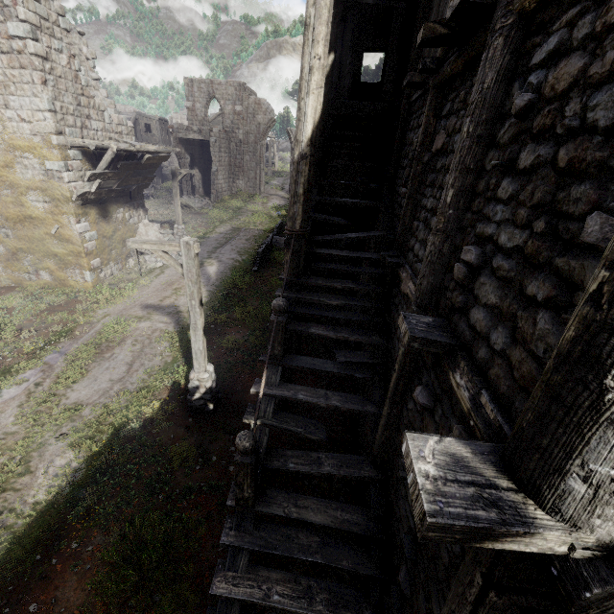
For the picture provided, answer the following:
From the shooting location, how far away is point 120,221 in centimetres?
1628

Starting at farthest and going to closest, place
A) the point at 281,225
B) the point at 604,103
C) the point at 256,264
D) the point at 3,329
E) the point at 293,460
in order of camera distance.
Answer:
the point at 281,225 > the point at 256,264 > the point at 3,329 > the point at 293,460 > the point at 604,103

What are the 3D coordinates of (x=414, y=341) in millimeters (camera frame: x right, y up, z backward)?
(958, -302, -2725)

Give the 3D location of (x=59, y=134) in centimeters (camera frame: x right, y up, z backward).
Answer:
(-967, 672, -1198)

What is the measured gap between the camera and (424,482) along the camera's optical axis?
58.6 inches

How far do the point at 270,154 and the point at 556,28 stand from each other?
47731 mm

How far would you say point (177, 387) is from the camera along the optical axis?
9445mm

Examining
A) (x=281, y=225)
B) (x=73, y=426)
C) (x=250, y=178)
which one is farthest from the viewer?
(x=250, y=178)

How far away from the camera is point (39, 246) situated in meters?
13.7

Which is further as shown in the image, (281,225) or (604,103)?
(281,225)

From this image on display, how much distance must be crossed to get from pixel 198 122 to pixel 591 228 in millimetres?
38852

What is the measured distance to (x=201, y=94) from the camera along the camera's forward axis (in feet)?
104

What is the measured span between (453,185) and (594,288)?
7.35 ft

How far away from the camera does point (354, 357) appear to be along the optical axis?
5785 millimetres

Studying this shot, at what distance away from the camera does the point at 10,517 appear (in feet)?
19.4

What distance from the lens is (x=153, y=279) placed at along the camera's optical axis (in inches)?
617

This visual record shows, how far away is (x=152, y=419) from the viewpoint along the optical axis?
328 inches

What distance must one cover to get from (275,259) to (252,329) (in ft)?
26.0

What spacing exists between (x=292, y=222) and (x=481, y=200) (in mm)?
3745

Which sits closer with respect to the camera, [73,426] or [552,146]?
[552,146]

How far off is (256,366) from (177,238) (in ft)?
45.2

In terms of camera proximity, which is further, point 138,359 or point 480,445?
point 138,359

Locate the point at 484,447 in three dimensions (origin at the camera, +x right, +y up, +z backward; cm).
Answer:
(99, -78, -171)
